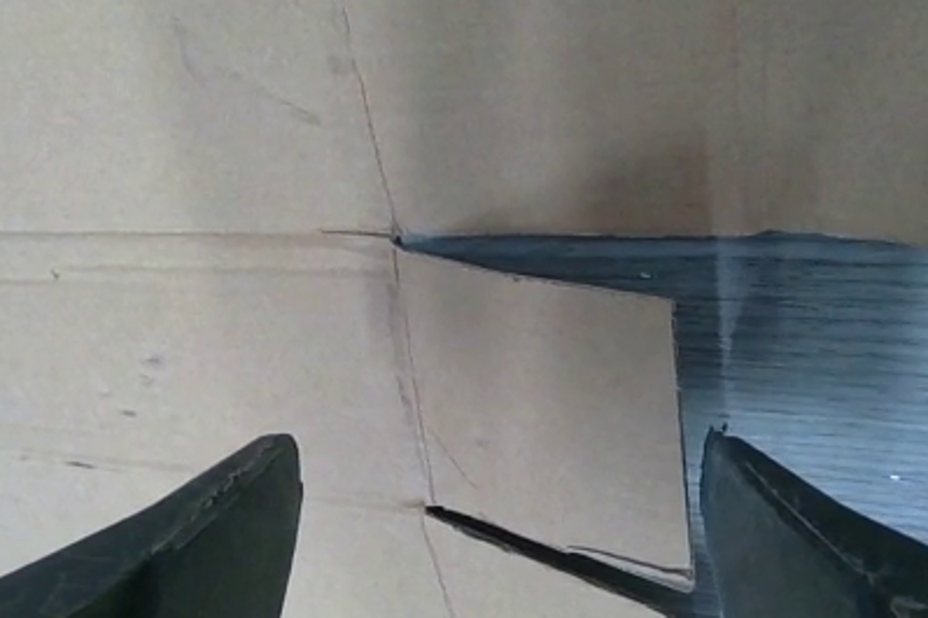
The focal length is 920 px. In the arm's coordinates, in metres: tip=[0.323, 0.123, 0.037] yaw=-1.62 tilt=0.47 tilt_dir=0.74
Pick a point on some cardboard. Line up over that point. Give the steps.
Cardboard: at (127, 85)
Spot straight below the gripper: (541, 367)
Gap right in the image ≈ -0.080 m
Gap up in the image ≈ 0.046 m
Image right, in the arm's axes = (cos(yaw), sin(yaw)) = (cos(-1.62), sin(-1.62)) = (-0.049, -0.999)
Image up, in the arm's axes = (-sin(yaw), cos(yaw)) = (0.999, -0.049)
Move = gap right × image right + gap up × image up = -0.080 × (-0.049, -0.999) + 0.046 × (0.999, -0.049) = (0.050, 0.078) m
New position = tip + move = (0.323, 0.123) + (0.050, 0.078) = (0.373, 0.201) m
Distance to move = √(0.050² + 0.078²) = 0.093 m
Lined up before the move (within 0.02 m)? 0.093 ≥ 0.02, so no
